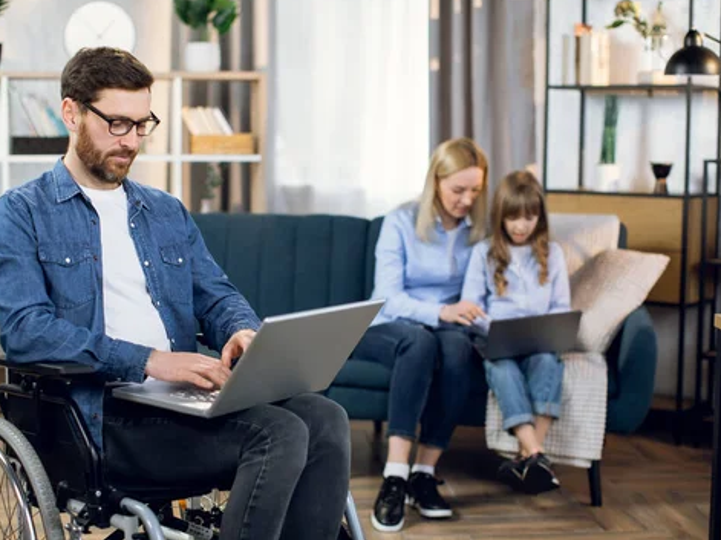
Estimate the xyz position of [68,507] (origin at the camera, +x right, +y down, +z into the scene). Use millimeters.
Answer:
(-512, 416, 2094)

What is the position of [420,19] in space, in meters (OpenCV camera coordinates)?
(0.25, -1.05, 5.00)

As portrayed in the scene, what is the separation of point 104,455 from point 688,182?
2.65 metres

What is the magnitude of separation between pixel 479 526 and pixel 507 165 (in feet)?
6.62

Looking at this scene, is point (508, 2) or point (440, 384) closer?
point (440, 384)

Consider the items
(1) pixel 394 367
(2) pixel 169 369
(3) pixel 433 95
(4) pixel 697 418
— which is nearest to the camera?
(2) pixel 169 369

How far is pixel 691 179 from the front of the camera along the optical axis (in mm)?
4510

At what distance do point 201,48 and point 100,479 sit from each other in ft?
9.53

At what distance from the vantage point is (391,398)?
10.9ft

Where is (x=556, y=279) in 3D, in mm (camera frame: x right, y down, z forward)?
(589, 28, 3610)

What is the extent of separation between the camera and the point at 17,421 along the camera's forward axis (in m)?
2.17

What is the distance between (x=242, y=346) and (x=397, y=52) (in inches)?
119

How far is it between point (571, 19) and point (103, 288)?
3.03 m

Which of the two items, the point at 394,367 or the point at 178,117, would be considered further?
the point at 178,117

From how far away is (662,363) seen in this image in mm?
4569

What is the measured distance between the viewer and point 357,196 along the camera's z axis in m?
5.11

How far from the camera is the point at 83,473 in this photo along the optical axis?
6.69 ft

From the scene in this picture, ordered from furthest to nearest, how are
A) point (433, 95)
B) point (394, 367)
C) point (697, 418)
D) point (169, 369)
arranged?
1. point (433, 95)
2. point (697, 418)
3. point (394, 367)
4. point (169, 369)

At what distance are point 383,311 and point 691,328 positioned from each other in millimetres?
1526

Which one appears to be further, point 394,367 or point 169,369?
point 394,367

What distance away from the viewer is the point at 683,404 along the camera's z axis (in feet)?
14.6

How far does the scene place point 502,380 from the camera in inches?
132

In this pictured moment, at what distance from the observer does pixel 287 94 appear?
513cm
